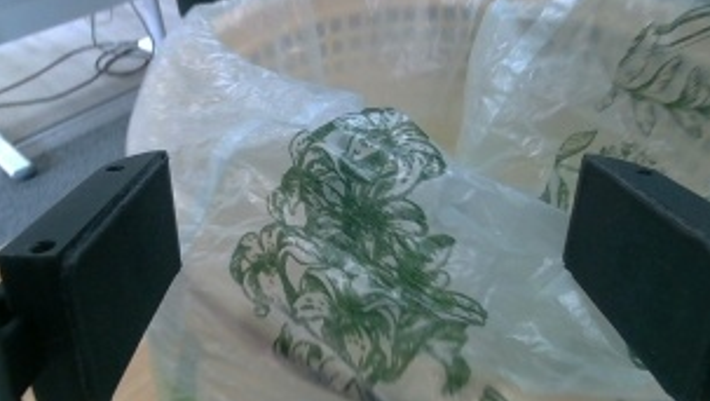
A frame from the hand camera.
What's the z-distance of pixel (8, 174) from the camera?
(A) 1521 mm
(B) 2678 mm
(A)
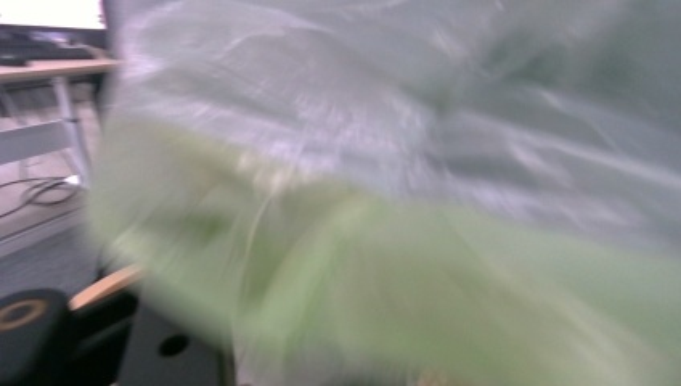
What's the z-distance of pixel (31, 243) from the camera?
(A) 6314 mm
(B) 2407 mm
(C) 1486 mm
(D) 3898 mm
(C)
